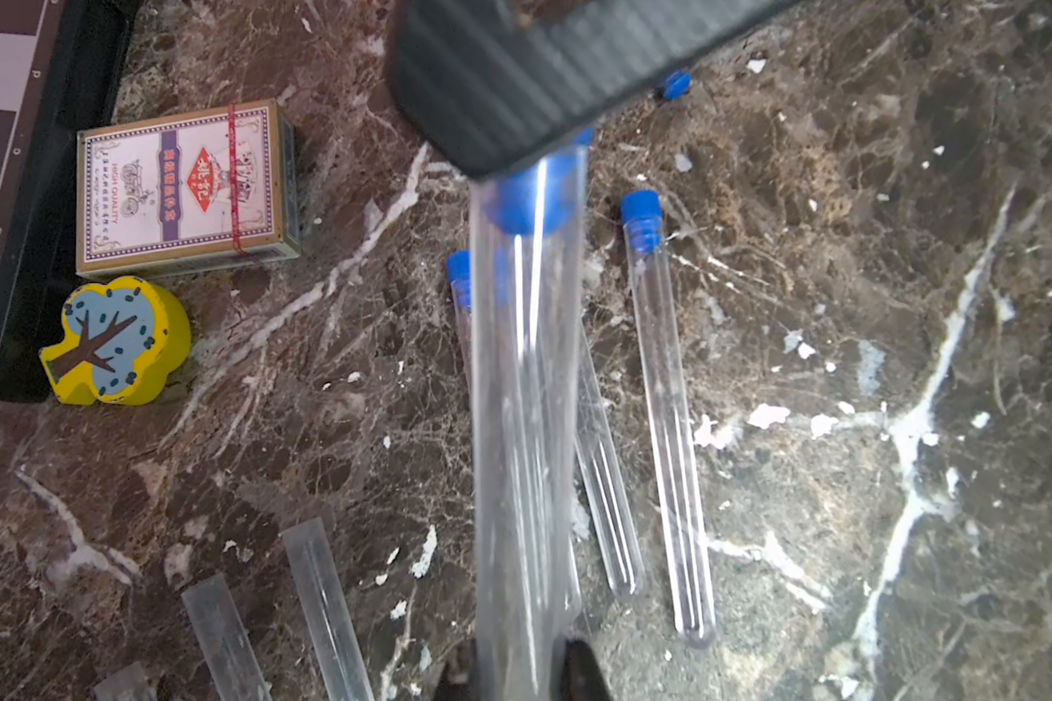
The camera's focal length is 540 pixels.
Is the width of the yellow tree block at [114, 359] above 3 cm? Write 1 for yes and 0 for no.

1

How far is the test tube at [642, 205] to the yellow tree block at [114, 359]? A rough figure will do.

Approx. 22 cm

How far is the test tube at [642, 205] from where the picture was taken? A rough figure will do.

Approx. 21 cm

